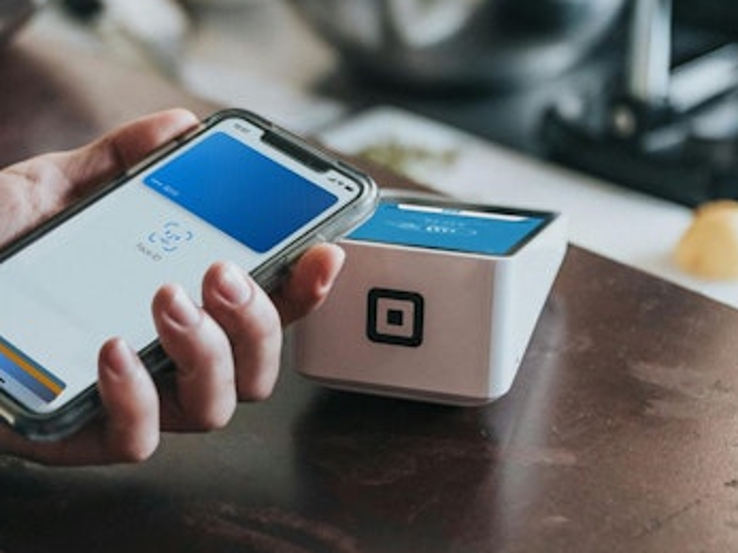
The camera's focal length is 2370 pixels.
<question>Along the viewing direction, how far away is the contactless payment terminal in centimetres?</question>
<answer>About 80.1 cm from the camera.</answer>
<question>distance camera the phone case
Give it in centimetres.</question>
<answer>The depth is 73.4 cm.</answer>
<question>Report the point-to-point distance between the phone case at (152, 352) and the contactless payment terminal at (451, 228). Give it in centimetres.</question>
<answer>12.2 cm or so.</answer>
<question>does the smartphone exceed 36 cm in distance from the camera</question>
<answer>Yes</answer>
